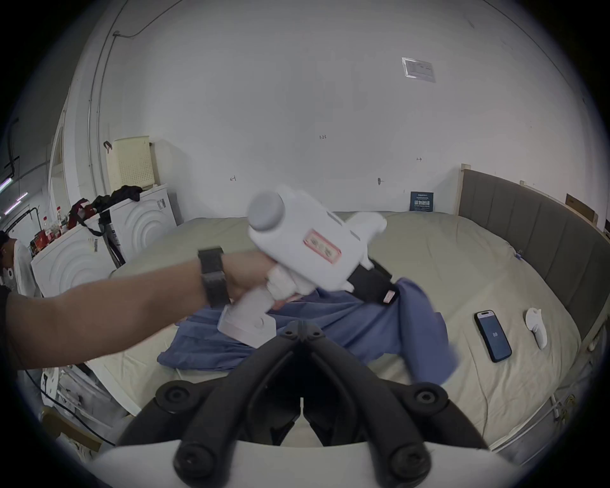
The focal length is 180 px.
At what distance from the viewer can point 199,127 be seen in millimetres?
1005

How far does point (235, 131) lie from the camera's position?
100.5cm

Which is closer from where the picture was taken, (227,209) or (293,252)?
(293,252)

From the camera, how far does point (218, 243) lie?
2.628ft

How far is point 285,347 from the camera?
0.258 feet

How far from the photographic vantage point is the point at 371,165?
0.994 metres

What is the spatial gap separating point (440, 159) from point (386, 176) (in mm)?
419

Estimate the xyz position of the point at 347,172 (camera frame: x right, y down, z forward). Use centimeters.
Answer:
(25.9, -44.2, 104.3)

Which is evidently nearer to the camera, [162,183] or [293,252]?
[293,252]

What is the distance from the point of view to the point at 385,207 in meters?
1.099

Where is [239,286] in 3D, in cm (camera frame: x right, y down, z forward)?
(-7.5, 4.8, 19.5)

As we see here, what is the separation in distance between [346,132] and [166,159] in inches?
57.78

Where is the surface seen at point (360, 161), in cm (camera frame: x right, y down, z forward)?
(33.9, -50.6, 99.7)

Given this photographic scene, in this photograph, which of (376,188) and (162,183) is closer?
(376,188)

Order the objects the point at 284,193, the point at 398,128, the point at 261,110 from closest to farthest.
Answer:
the point at 284,193
the point at 398,128
the point at 261,110

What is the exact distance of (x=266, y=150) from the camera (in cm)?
104.4

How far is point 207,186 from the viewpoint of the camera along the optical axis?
121.6 cm

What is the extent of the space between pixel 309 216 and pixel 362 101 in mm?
1091

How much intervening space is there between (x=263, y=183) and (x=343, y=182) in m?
0.527

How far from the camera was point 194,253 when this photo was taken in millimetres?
736

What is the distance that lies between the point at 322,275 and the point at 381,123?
1105mm

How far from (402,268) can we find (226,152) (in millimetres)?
1253

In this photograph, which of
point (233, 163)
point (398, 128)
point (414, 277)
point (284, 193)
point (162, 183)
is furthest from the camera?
point (162, 183)
